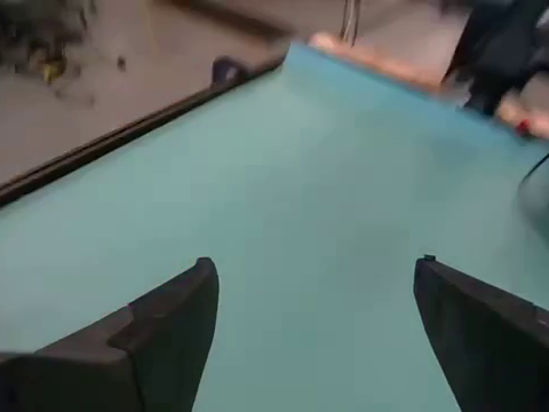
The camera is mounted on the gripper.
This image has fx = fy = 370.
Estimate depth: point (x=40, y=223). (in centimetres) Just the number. 40.3
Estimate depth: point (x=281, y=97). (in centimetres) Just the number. 64.5
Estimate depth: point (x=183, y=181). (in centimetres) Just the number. 47.3
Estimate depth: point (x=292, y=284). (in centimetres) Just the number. 38.0
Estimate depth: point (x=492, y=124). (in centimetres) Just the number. 61.7
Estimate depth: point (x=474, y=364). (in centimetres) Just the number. 7.7
